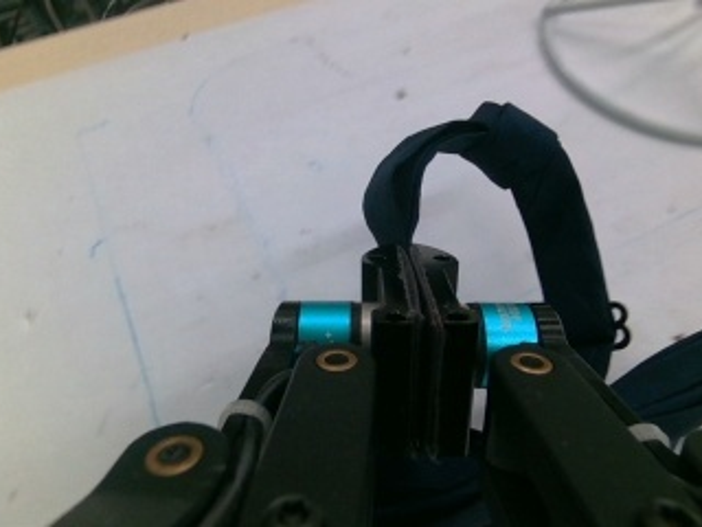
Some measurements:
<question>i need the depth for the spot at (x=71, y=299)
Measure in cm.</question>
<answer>18.0cm</answer>
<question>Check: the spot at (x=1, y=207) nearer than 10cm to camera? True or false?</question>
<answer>False</answer>
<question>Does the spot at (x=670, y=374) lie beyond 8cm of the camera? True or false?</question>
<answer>True</answer>
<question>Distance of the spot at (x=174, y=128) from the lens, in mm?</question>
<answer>222mm</answer>
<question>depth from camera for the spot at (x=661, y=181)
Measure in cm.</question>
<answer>19.9cm</answer>
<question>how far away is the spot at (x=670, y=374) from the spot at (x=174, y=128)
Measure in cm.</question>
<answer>22.3cm</answer>
